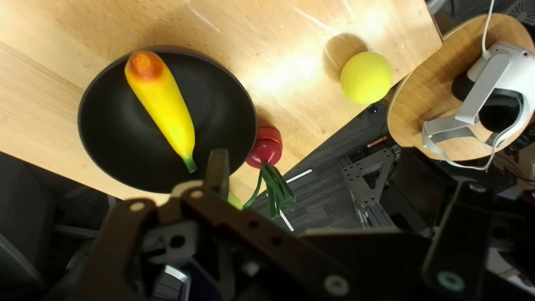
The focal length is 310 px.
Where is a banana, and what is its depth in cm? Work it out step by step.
Pixel: (164, 108)
Edges: (152, 119), (183, 99)
Size in the image = √((183 − 152)² + (119 − 99)²) = 37 px
Actual size ≈ 3.4 cm
Distance = focal length × actual size / size in the image = 310 × 3.4 / 37 = 28.5 cm
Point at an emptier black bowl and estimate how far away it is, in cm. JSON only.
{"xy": [121, 126], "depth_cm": 32.8}
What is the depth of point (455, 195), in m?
0.11
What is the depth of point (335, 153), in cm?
181.3
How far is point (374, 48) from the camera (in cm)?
38.0
